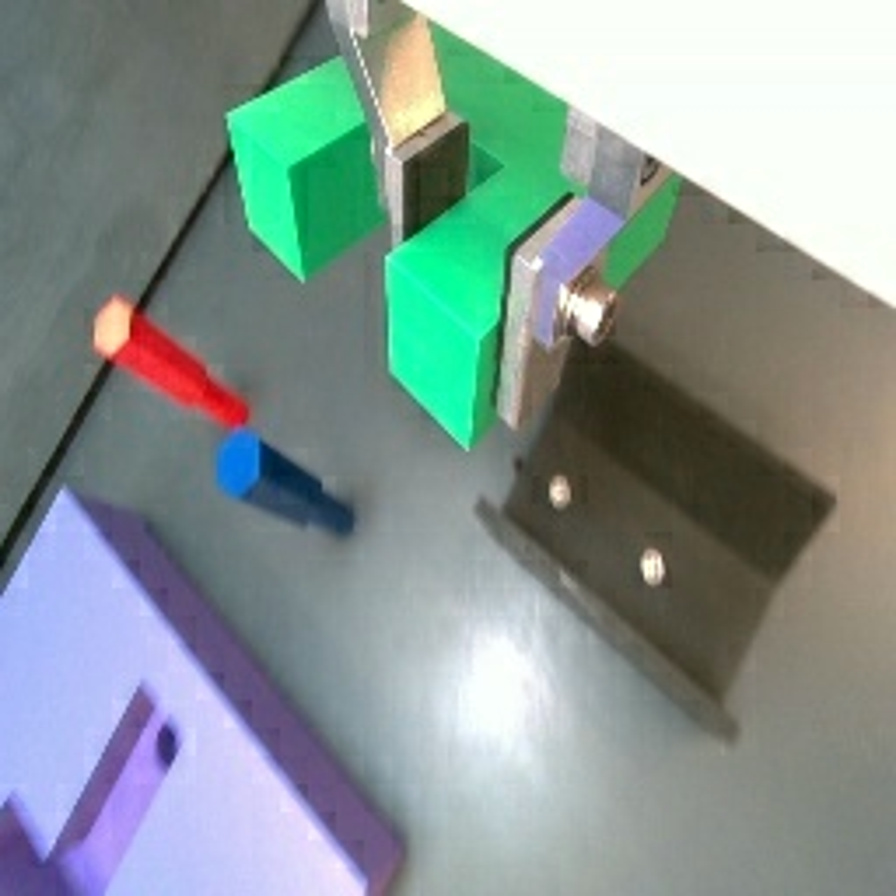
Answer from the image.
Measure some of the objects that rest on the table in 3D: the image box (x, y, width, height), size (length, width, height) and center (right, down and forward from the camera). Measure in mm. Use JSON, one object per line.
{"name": "blue plastic peg", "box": [217, 427, 137, 109], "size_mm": [22, 21, 100], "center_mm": [-71, 18, 265]}
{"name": "red plastic peg", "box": [94, 294, 154, 133], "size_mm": [21, 21, 100], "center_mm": [-143, -28, 296]}
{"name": "black metal bracket", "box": [476, 343, 357, 395], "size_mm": [117, 86, 50], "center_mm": [88, 25, 248]}

